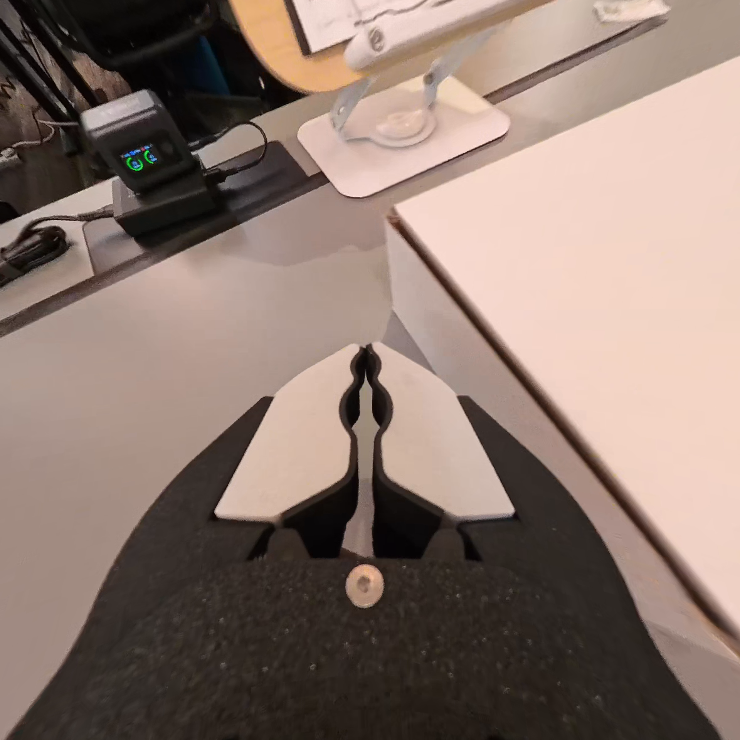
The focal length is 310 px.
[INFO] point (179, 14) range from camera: 109.7 cm
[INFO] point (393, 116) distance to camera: 37.8 cm
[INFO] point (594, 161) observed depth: 18.3 cm
